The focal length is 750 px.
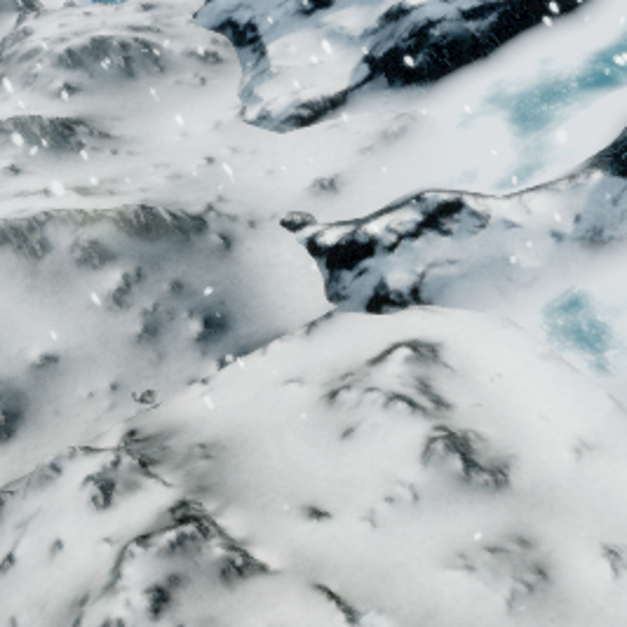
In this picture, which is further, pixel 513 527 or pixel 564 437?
pixel 564 437

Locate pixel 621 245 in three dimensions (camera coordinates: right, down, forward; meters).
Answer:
(2.02, -0.45, 5.34)

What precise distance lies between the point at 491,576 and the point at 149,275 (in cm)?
353

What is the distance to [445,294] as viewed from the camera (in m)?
5.50

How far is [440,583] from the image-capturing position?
361 centimetres

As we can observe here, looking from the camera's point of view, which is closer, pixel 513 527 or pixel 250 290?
pixel 513 527

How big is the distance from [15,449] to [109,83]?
503 cm

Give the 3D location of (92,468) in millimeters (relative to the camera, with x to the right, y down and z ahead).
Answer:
(-1239, 866, 4065)

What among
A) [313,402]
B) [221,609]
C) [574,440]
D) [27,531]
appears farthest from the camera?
[313,402]

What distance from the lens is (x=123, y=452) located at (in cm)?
418

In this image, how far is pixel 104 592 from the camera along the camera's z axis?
134 inches

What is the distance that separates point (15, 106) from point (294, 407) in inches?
225

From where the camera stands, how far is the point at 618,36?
713cm

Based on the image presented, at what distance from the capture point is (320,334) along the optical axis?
5497 millimetres

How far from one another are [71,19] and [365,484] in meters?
8.63

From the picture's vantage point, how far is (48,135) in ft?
24.6

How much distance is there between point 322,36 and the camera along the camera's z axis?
8.46 meters

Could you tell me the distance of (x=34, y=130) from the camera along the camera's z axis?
7.51 metres

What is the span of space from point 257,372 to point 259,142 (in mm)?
2985

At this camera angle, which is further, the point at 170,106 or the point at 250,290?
the point at 170,106

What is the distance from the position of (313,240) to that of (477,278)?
1364 millimetres

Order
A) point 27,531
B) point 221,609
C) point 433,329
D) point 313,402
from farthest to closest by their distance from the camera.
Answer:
point 433,329 → point 313,402 → point 27,531 → point 221,609

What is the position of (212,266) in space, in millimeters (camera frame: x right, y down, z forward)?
(-845, -384, 6087)
